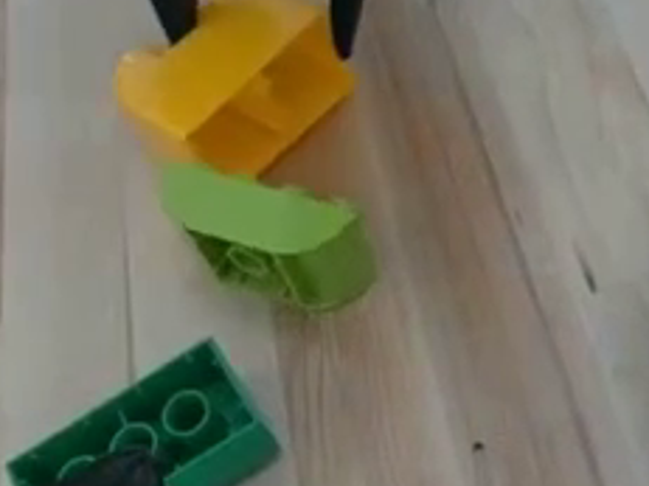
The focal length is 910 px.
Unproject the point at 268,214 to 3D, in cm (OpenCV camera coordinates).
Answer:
(-1.5, -0.7, 25.6)

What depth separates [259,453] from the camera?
0.244 meters

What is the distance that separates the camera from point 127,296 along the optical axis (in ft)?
0.972

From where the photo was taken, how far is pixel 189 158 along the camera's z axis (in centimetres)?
28.2

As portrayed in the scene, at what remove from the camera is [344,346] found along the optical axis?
10.51 inches

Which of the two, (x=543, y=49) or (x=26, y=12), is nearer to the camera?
(x=543, y=49)

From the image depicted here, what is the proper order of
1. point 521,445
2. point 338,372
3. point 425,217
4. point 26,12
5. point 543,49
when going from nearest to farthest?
point 521,445 < point 338,372 < point 425,217 < point 543,49 < point 26,12

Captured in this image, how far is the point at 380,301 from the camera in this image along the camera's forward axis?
0.273 m

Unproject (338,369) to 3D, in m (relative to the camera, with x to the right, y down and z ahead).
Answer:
(0.004, 0.037, 0.263)

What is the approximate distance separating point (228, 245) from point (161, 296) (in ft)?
0.119

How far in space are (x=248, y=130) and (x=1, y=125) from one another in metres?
0.113

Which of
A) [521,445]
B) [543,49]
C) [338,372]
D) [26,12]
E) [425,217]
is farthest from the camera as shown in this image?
[26,12]

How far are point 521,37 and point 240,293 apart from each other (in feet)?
0.430

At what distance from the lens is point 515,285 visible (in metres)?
0.265

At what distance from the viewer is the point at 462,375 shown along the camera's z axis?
253 millimetres

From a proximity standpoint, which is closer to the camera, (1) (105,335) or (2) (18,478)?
(2) (18,478)

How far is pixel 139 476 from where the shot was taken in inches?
3.98

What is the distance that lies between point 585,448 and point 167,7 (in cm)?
19.3

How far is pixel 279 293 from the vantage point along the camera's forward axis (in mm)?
280

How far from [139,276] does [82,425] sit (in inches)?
2.52

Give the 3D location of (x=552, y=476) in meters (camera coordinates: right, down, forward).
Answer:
(0.059, 0.061, 0.230)

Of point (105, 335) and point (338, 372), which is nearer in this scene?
point (338, 372)

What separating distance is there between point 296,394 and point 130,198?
99 millimetres
